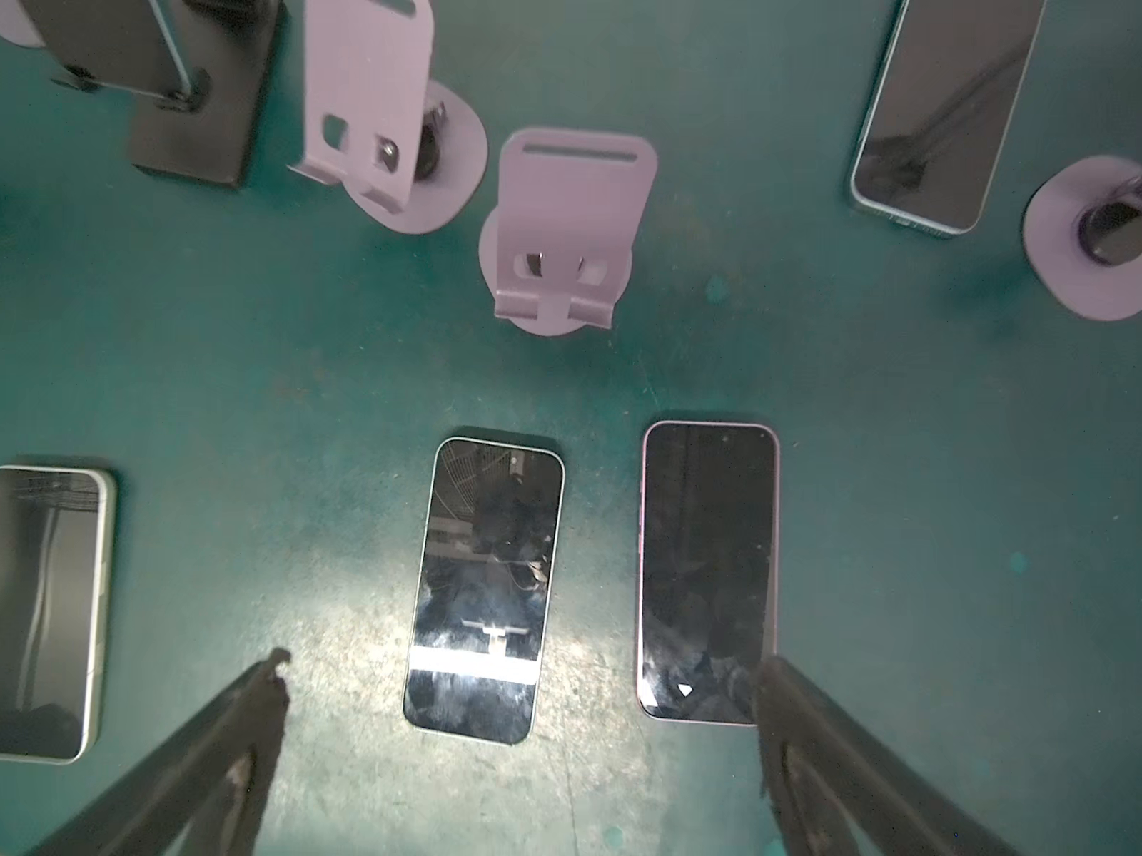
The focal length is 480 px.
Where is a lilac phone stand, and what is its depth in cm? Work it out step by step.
Pixel: (555, 251)
Edges: (492, 212), (632, 247)
Span in the image = sqrt((632 - 492)^2 + (247 - 212)^2) = 144 px
Real span: about 6.1 cm
Distance = focal length * real span / span in the image = 480 * 6.1 / 144 = 20.3 cm
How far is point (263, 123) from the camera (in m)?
0.29
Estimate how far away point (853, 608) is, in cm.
25.8
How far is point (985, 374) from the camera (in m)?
0.26
